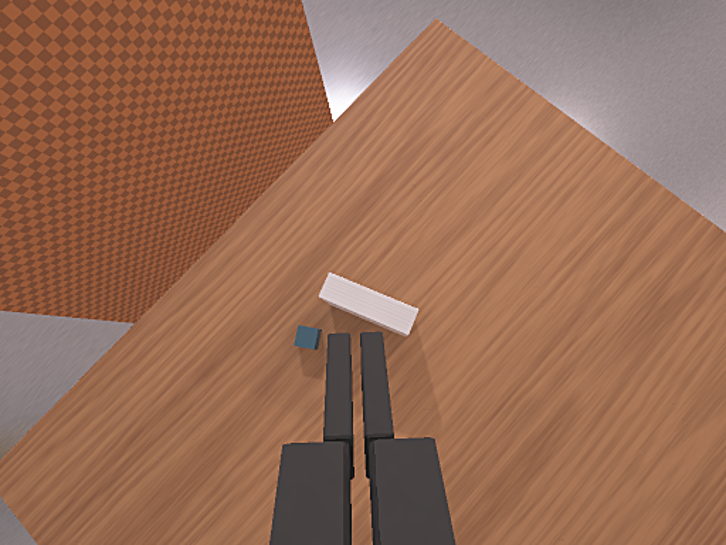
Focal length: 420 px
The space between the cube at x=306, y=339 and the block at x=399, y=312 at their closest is 30 mm.
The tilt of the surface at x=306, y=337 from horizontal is 1°.
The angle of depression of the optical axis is 79°.
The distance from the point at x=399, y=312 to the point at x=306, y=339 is 116 mm.
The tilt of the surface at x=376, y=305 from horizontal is 0°.
